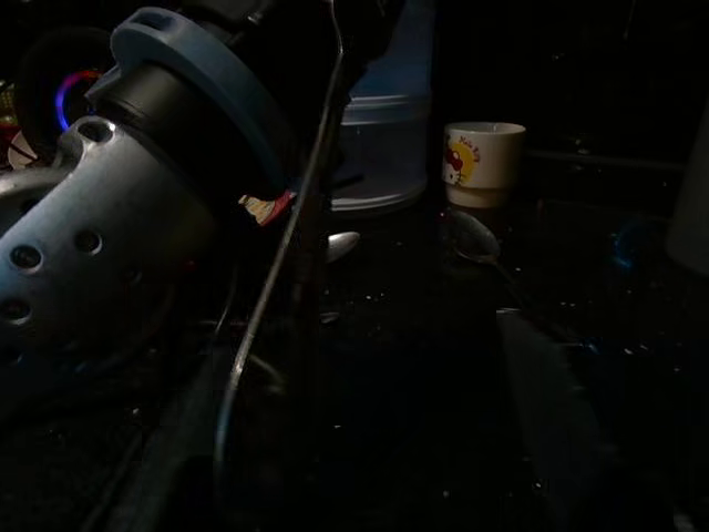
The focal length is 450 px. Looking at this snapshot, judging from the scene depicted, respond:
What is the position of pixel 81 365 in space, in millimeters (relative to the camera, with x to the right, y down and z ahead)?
(-77, 32, 122)

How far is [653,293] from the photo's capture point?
1.067 ft

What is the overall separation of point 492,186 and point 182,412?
0.461m

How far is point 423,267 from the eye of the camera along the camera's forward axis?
36.5cm

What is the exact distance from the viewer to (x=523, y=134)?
473 millimetres

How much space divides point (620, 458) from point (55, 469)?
0.684 feet

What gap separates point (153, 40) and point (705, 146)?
1.294ft

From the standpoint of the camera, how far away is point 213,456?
6.8 centimetres

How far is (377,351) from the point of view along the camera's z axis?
25.9cm

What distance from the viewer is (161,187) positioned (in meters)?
0.115

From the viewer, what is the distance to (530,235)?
1.392 feet

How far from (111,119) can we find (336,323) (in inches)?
7.77

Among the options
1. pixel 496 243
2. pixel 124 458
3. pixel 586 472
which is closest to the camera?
pixel 586 472

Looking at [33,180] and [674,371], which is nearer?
[33,180]

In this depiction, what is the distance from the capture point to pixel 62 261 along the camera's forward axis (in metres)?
0.107

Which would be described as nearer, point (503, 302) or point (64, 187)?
point (64, 187)

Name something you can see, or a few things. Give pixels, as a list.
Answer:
- metal handle [270, 282]

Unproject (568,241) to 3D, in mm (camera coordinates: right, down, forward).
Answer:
(198, -11, 413)
